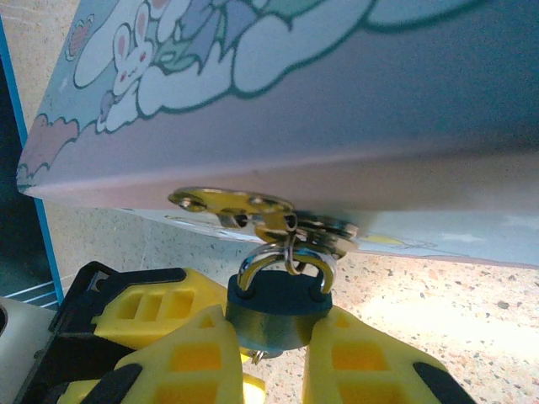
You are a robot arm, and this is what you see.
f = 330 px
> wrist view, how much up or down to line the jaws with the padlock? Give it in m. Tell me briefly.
Approximately 0.016m up.
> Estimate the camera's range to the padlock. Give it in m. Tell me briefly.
I'd estimate 0.078m.
